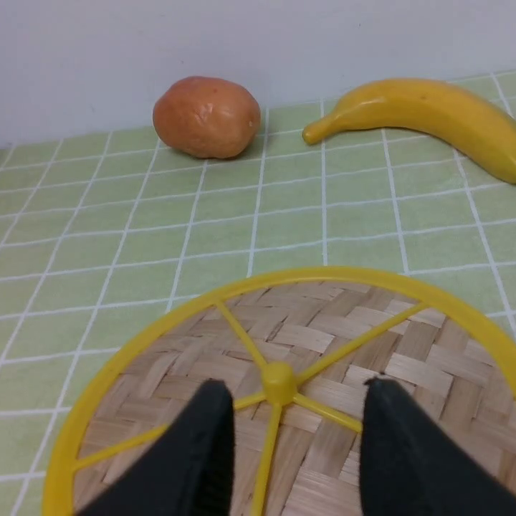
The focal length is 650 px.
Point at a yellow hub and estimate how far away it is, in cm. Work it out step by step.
Position in the image: (279, 380)
Edges: (274, 362), (285, 404)
Span in the image = √((285 - 274)² + (404 - 362)²) = 43 px
Real span ≈ 1.9 cm
Depth = focal length × real span / span in the image = 650 × 1.9 / 43 = 28.7 cm
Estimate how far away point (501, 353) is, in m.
0.281
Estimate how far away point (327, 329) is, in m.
0.314
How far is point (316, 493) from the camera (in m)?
0.247
